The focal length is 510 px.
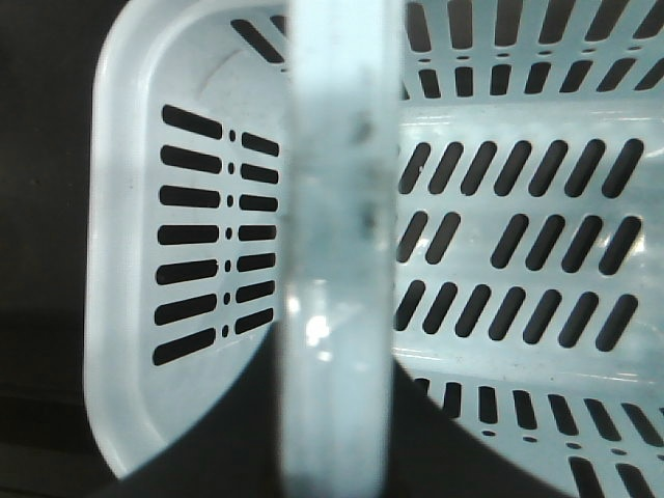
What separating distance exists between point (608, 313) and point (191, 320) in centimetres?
21.2

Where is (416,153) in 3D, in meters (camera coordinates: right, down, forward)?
(0.056, -0.043, 0.299)

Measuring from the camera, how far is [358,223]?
70 millimetres

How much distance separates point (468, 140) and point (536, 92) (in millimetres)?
42

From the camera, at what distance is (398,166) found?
0.949 ft

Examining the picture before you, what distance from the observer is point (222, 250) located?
0.824 feet

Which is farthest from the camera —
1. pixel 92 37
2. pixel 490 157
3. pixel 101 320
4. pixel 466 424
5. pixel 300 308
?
pixel 92 37

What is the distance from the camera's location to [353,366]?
67 mm

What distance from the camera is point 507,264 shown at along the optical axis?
28.4 cm

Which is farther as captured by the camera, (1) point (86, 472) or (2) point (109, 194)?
(1) point (86, 472)

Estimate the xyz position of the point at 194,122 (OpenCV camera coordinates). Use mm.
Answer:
(-56, -46, 226)

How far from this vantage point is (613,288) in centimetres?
26.9

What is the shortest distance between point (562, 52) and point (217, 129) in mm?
155

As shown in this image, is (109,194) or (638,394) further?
(638,394)

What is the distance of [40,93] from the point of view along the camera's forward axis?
1.254ft

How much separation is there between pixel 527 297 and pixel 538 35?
14.0 centimetres

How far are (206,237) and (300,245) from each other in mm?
177

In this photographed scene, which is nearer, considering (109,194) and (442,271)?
(109,194)

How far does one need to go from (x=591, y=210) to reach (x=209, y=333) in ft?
0.674

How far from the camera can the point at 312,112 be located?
0.231 feet

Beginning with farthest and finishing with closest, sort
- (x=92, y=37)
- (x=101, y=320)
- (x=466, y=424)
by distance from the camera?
1. (x=92, y=37)
2. (x=466, y=424)
3. (x=101, y=320)

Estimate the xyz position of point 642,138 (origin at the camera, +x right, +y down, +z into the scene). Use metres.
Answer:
(0.163, -0.045, 0.263)

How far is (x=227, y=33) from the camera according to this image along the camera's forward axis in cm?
20.4
